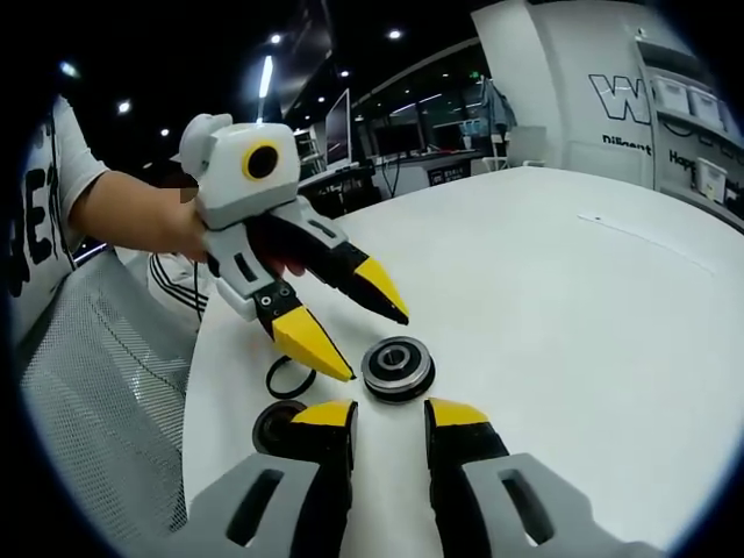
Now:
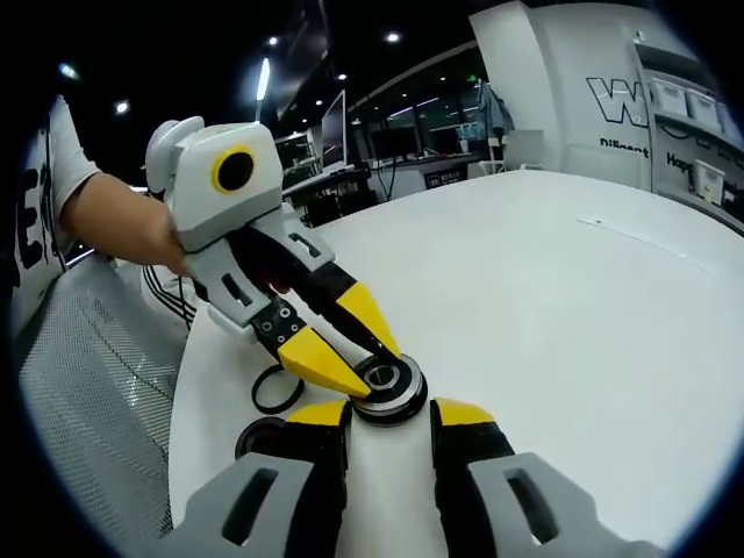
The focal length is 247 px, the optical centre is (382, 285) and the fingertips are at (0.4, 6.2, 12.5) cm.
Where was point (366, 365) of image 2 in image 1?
[380, 347]
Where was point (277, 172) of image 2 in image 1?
[295, 165]
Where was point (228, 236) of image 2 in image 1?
[246, 221]
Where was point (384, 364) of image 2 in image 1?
[396, 345]
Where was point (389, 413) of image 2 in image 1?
[398, 390]
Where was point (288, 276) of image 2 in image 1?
[306, 254]
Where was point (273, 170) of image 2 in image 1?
[293, 163]
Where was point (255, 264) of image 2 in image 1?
[271, 246]
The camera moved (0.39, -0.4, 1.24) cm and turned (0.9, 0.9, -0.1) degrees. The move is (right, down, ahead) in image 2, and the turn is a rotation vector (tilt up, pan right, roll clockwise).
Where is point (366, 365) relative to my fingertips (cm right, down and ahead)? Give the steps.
Same point in image 1: (380, 347)
Lens distortion: too large to triangulate
Depth ~ 13.6 cm
Right of the camera ~ -0.9 cm
Down from the camera ~ 4.6 cm
From the fingertips = (right, down, depth) - fingertips = (-0.9, 4.6, 13.6) - (0.4, 6.2, 12.5) = (-1.3, -1.6, 1.1) cm
Between the fingers? maybe
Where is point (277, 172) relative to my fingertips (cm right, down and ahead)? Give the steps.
Same point in image 1: (295, 165)
Lens distortion: too large to triangulate
Depth ~ 13.4 cm
Right of the camera ~ -6.6 cm
Down from the camera ~ -7.1 cm
From the fingertips = (right, down, depth) - fingertips = (-6.6, -7.1, 13.4) - (0.4, 6.2, 12.5) = (-7.0, -13.3, 0.9) cm
Between the fingers? no
